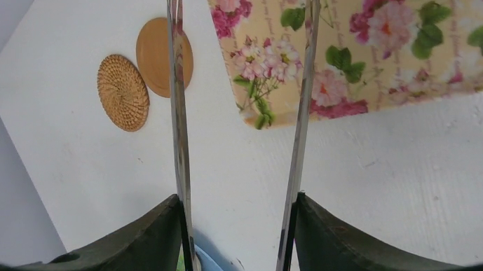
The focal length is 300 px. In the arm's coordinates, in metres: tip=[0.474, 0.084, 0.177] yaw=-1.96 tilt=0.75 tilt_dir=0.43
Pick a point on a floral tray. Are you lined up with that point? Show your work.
Floral tray: at (414, 47)
Going straight down, the gripper lands at: (340, 124)
Offset right in the image: about 0.048 m
Offset up in the image: about 0.066 m
Image right, in the arm's axes = (cos(yaw), sin(yaw)) = (cos(-1.96), sin(-1.96)) = (-0.379, -0.925)
Image up, in the arm's axes = (-sin(yaw), cos(yaw)) = (0.925, -0.379)
Move = offset right * image right + offset up * image up = 0.048 * (-0.379, -0.925) + 0.066 * (0.925, -0.379) = (0.043, -0.069) m
New position = tip + move = (0.474, 0.084) + (0.043, -0.069) = (0.517, 0.015) m
Distance to move = sqrt(0.043^2 + (-0.069)^2) = 0.081 m
Lined up (within 0.02 m)? 0.081 >= 0.02, so no
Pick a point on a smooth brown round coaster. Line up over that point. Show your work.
Smooth brown round coaster: at (152, 61)
Going straight down, the gripper lands at: (340, 124)
Offset right in the image: about -0.233 m
Offset up in the image: about 0.045 m
Image right, in the arm's axes = (cos(yaw), sin(yaw)) = (cos(-1.96), sin(-1.96)) = (-0.379, -0.925)
Image up, in the arm's axes = (-sin(yaw), cos(yaw)) = (0.925, -0.379)
Move = offset right * image right + offset up * image up = -0.233 * (-0.379, -0.925) + 0.045 * (0.925, -0.379) = (0.130, 0.198) m
New position = tip + move = (0.474, 0.084) + (0.130, 0.198) = (0.604, 0.282) m
Distance to move = sqrt(0.130^2 + 0.198^2) = 0.237 m
Lined up already (within 0.02 m)? 0.237 >= 0.02, so no
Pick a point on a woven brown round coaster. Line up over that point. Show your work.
Woven brown round coaster: at (121, 85)
Going straight down, the gripper lands at: (340, 124)
Offset right in the image: about -0.303 m
Offset up in the image: about 0.012 m
Image right, in the arm's axes = (cos(yaw), sin(yaw)) = (cos(-1.96), sin(-1.96)) = (-0.379, -0.925)
Image up, in the arm's axes = (-sin(yaw), cos(yaw)) = (0.925, -0.379)
Move = offset right * image right + offset up * image up = -0.303 * (-0.379, -0.925) + 0.012 * (0.925, -0.379) = (0.126, 0.276) m
New position = tip + move = (0.474, 0.084) + (0.126, 0.276) = (0.600, 0.360) m
Distance to move = sqrt(0.126^2 + 0.276^2) = 0.303 m
Lined up already (within 0.02 m)? 0.303 >= 0.02, so no
